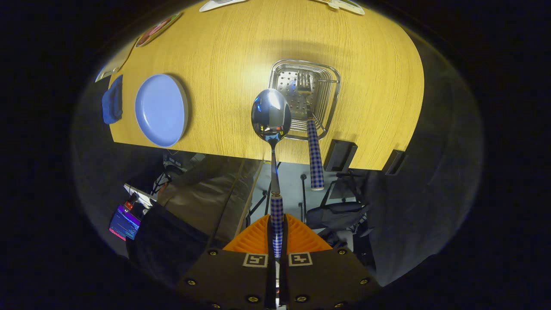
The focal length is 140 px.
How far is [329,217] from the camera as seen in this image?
888 mm

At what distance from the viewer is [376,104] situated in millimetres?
213

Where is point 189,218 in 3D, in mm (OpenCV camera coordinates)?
(-232, 174, 284)

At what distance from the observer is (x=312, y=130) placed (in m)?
0.164

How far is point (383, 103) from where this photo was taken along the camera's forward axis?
0.684 ft

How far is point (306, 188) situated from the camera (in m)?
1.325

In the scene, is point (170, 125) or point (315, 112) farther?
point (170, 125)

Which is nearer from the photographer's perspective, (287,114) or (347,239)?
(287,114)

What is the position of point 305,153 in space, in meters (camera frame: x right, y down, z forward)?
(0.060, -0.017, 0.305)

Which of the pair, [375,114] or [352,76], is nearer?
[352,76]

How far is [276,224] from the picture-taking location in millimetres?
118

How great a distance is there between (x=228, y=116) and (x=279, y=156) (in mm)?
146

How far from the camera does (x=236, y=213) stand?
37.8 centimetres

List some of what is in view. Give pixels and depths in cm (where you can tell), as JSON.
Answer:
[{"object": "spoon", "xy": [271, 114], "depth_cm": 14.8}, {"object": "blue plate", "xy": [160, 110]}, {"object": "wire cutlery holder", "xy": [331, 97]}, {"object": "wooden table", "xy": [241, 51]}, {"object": "fork", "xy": [314, 153], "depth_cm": 15.4}, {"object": "blue cloth", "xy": [113, 100]}]

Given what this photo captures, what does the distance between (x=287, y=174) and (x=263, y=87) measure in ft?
3.497

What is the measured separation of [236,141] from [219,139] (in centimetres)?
4.0

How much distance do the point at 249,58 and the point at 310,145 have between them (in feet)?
0.692

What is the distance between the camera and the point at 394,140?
0.833ft
